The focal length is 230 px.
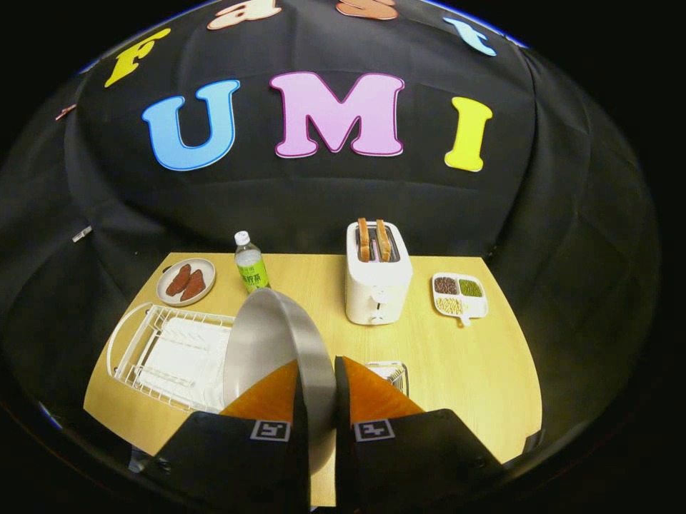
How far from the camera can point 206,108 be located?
16.27 inches

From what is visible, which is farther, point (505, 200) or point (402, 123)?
point (505, 200)

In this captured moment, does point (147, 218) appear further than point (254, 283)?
Yes

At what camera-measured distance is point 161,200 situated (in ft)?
1.91

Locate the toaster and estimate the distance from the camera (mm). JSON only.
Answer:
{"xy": [378, 282], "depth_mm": 395}

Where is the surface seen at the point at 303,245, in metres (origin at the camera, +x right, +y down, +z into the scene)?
(-0.131, -0.043, 0.770)

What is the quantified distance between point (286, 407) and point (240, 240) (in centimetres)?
40.0

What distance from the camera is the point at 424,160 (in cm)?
60.6

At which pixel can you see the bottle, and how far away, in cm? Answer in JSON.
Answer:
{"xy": [250, 264], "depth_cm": 44.0}

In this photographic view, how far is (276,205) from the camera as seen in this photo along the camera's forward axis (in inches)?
25.95

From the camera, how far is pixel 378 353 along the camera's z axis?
42.1 centimetres

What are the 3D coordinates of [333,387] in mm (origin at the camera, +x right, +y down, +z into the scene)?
(-4, 73, 98)

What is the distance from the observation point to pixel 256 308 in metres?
0.22

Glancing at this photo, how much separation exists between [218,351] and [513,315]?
71.7cm

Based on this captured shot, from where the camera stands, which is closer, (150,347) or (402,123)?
(150,347)

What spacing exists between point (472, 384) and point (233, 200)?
81.0 centimetres

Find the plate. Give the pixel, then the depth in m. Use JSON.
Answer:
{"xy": [273, 343], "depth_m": 0.211}

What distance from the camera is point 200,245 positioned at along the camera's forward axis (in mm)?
735

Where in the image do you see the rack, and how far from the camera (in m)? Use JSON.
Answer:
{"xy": [169, 353], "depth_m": 0.366}

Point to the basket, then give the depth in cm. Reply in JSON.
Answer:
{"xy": [389, 373], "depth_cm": 33.8}

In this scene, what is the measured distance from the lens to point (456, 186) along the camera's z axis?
675mm

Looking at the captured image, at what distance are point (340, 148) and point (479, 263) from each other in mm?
571
